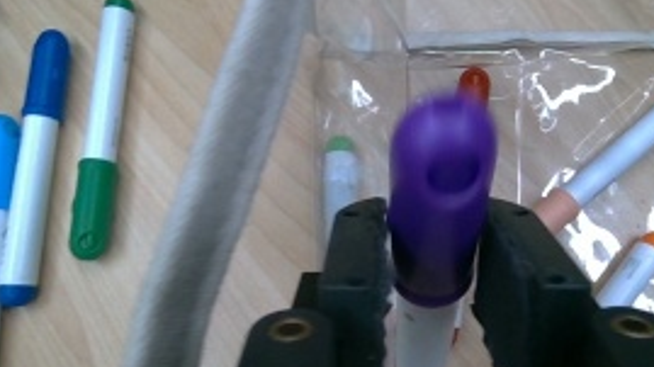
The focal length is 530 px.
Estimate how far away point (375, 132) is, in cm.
26.7
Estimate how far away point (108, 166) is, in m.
0.253
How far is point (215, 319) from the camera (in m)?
0.248
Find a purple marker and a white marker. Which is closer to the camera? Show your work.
Purple marker: pixel (433, 273), depth ≈ 10.9 cm
White marker: pixel (52, 57), depth ≈ 25.7 cm
Depths: 10.9 < 25.7
Closer: purple marker
